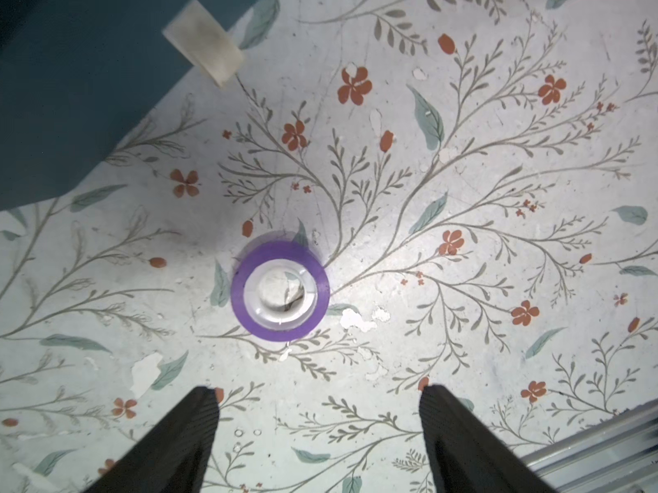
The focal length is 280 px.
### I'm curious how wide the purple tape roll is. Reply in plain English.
Approximately 5.5 centimeters.

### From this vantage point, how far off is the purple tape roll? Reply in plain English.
About 14.7 centimeters.

